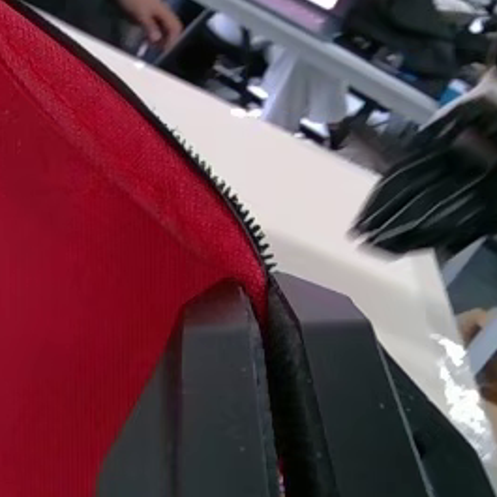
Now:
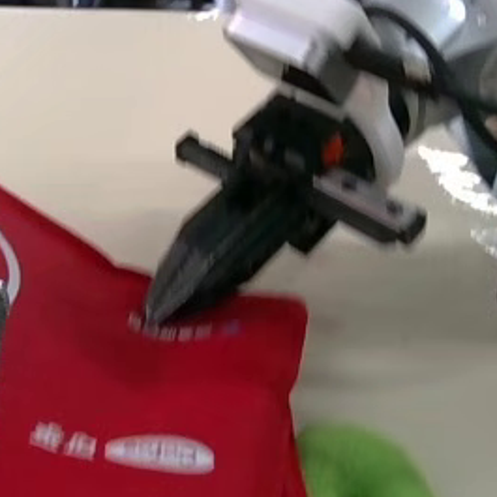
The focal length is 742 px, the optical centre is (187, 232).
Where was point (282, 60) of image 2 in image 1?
moved
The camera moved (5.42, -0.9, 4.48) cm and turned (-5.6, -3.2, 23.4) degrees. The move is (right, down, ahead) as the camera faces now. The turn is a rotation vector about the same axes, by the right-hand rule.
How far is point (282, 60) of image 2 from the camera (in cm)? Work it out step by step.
Same point in image 1: it moved, so can't triangulate
Depth by eye ≈ 25.2 cm
